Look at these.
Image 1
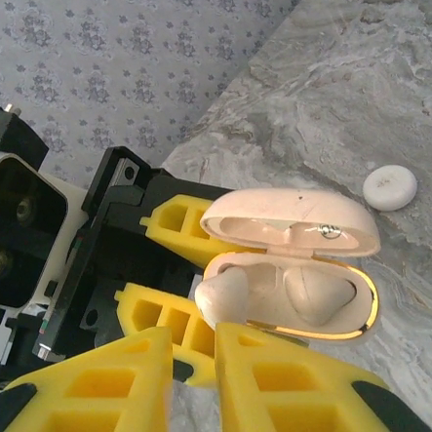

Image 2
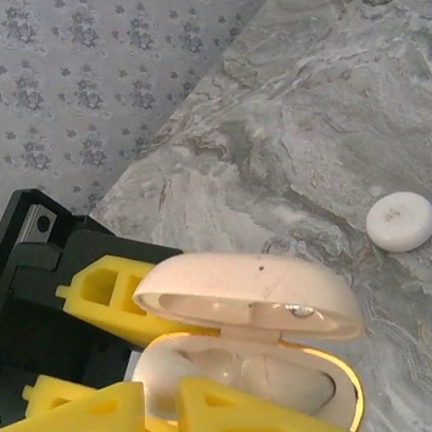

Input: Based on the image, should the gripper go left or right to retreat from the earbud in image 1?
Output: Left
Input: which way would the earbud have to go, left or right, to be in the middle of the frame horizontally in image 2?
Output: Left
